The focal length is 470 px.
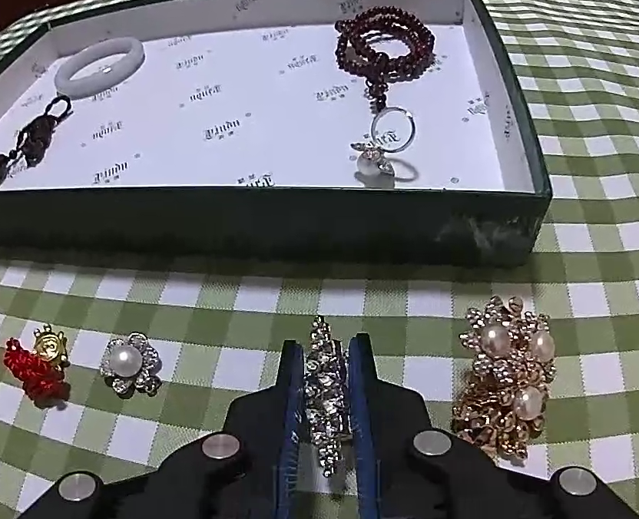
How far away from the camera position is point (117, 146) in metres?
0.224

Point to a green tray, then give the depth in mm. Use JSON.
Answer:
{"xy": [213, 223], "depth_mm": 154}

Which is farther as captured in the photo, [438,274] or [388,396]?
[438,274]

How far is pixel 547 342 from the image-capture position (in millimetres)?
125

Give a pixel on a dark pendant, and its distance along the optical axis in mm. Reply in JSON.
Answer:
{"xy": [1, 164], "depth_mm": 218}

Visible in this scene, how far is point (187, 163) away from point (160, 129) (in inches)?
1.51

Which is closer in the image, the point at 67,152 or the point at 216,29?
the point at 67,152

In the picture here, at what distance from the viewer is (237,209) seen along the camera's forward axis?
0.146 metres

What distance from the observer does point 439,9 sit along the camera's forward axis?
0.268 m

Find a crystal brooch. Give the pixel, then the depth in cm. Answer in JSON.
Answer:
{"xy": [326, 399], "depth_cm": 11.5}

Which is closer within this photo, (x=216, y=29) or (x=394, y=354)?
(x=394, y=354)

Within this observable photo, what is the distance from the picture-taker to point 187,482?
7.0 centimetres

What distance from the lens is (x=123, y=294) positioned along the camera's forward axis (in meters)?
0.165

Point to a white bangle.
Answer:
(102, 67)

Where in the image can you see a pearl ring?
[386,146]

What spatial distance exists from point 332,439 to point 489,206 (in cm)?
7.9

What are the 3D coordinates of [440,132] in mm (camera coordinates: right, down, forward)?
(54, -57, 202)

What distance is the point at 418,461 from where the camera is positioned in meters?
0.076

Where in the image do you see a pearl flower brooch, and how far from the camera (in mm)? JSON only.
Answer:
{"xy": [129, 365], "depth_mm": 139}

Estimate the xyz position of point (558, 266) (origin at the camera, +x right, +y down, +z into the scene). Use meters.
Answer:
(0.085, 0.003, 0.153)

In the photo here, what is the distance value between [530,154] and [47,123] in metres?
0.255

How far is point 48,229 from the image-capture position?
17.2 centimetres

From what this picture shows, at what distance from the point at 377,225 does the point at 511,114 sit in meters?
0.079
